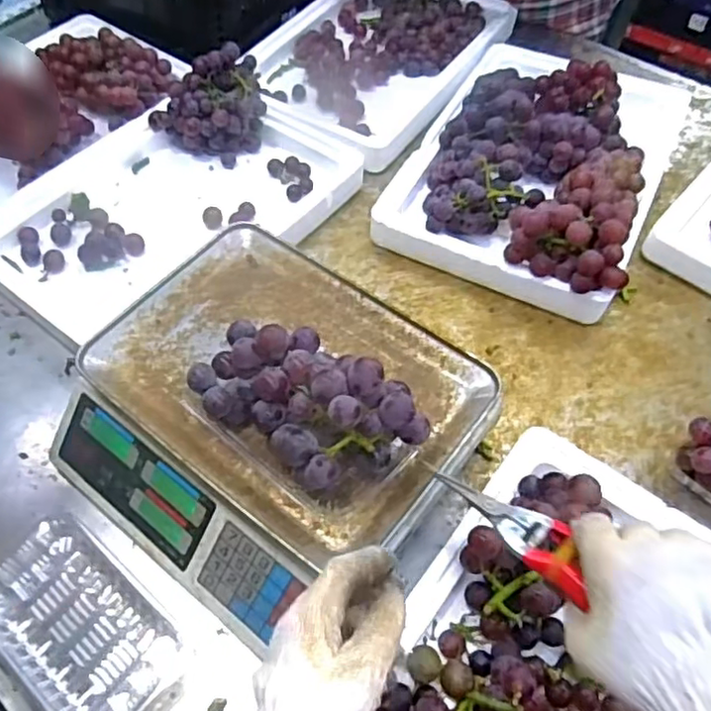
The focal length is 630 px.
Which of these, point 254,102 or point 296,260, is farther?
point 254,102

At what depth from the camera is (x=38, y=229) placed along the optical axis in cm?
78.3

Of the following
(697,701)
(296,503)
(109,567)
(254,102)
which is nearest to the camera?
(697,701)

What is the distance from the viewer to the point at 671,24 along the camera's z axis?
190.1 centimetres

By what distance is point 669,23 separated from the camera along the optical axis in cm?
190.0

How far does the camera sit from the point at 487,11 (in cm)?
111.3

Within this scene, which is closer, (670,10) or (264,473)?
(264,473)

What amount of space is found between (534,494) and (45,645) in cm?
44.3

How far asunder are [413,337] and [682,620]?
0.34 m

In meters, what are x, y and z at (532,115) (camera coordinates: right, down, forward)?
(0.232, -0.320, 0.871)

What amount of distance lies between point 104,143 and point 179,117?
132mm

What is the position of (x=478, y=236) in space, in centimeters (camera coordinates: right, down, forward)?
(15.5, -15.3, 83.3)

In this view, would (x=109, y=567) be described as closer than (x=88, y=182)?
Yes

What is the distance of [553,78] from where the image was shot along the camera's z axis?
932 mm

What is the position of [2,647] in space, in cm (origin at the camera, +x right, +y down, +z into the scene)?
(-30.3, 24.9, 51.0)

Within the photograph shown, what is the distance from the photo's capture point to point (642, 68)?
3.658ft

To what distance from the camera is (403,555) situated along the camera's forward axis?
61.5 centimetres

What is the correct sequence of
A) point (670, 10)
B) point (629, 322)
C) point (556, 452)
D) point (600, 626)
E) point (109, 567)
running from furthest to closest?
point (670, 10) > point (629, 322) > point (556, 452) > point (109, 567) > point (600, 626)

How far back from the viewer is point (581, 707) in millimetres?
516

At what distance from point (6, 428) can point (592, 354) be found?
66.4cm

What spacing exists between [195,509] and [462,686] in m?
0.26

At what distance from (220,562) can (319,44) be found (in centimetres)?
90.6

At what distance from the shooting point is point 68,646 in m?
0.52
